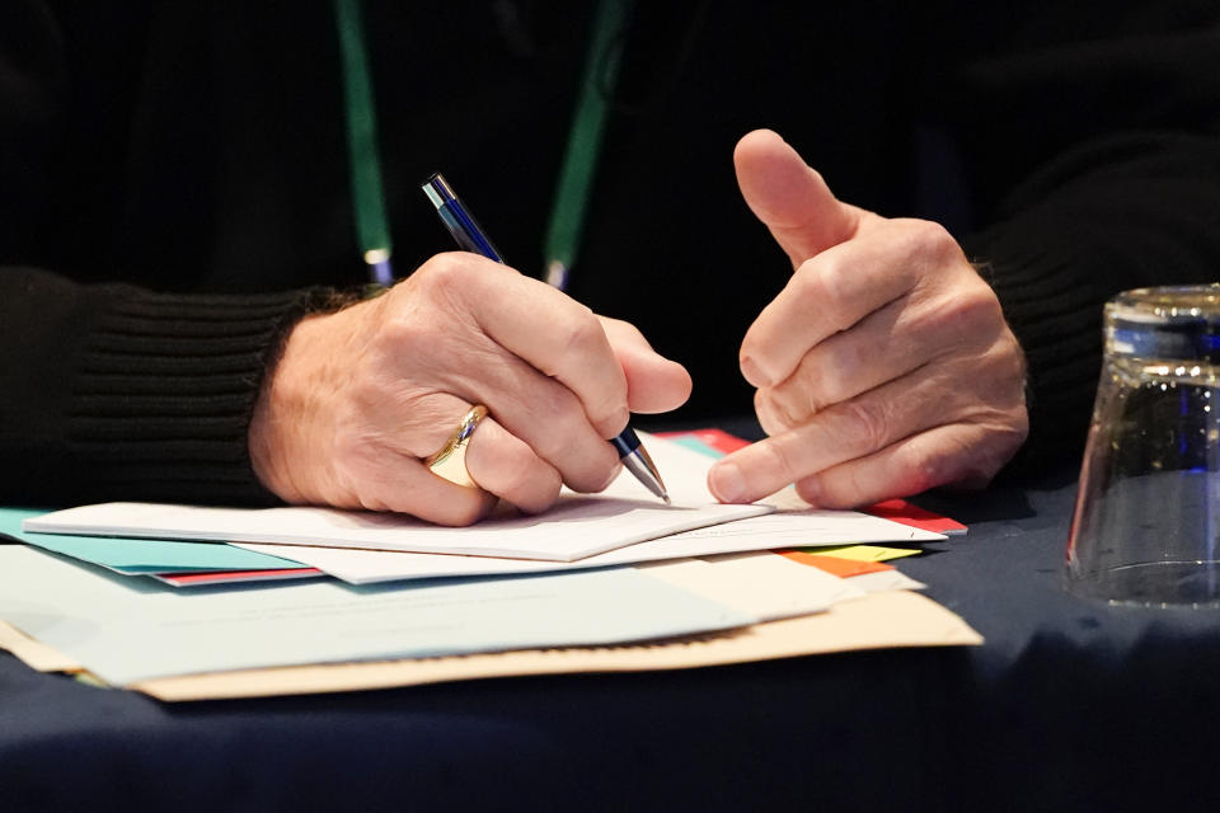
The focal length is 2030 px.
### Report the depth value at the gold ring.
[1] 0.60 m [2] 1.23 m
1

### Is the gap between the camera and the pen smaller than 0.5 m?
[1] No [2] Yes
1

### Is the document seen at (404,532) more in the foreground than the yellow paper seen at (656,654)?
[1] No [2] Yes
1

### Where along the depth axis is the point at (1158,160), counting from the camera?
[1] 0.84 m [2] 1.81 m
1

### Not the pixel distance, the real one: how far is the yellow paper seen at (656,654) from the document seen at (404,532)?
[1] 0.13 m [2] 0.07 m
1

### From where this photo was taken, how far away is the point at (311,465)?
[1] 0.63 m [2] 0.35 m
1

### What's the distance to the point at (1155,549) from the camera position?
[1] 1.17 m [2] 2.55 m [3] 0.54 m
3

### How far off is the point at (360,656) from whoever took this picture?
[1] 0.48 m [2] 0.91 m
1

